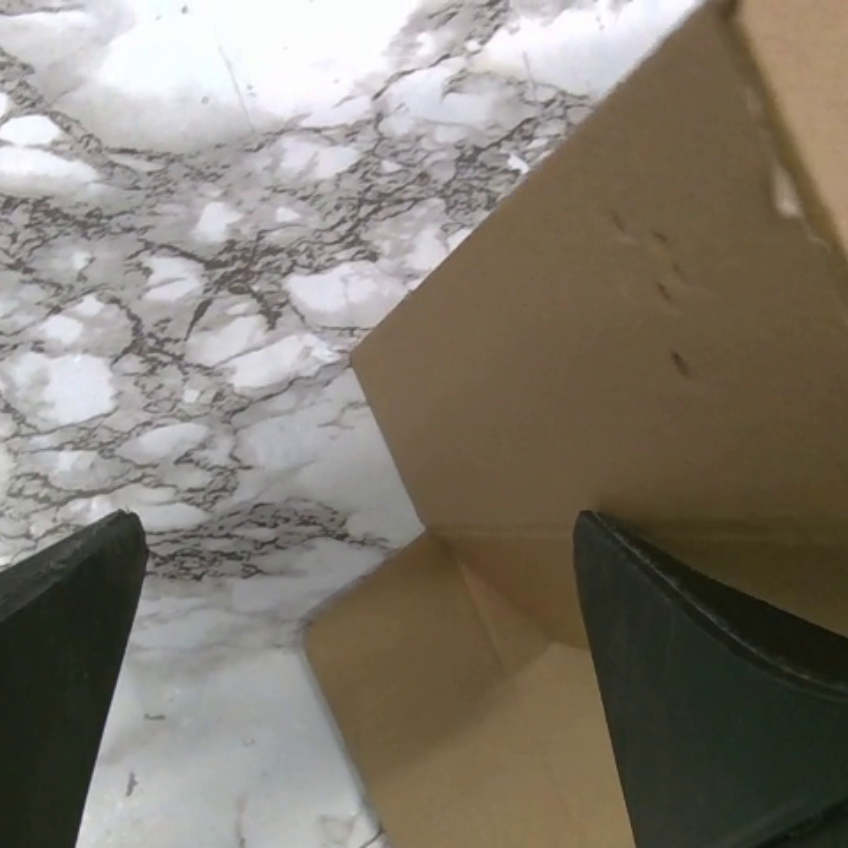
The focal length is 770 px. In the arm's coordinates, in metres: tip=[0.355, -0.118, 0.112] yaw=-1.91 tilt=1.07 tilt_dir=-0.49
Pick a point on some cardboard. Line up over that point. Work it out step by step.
Cardboard: at (769, 343)
Where the gripper would land: (285, 546)
Gap right in the picture ≈ 0.036 m
Gap up in the picture ≈ 0.019 m
Picture right, in the arm's axes = (cos(yaw), sin(yaw)) = (cos(-1.91), sin(-1.91)) = (-0.333, -0.943)
Picture up, in the arm's axes = (-sin(yaw), cos(yaw)) = (0.943, -0.333)
Move = gap right · picture right + gap up · picture up = 0.036 · (-0.333, -0.943) + 0.019 · (0.943, -0.333) = (0.006, -0.040) m
New position = tip + move = (0.355, -0.118) + (0.006, -0.040) = (0.361, -0.158) m
Length of the move = √(0.006² + (-0.040)²) = 0.040 m
Already lined up (within 0.02 m)? 0.040 ≥ 0.02, so no
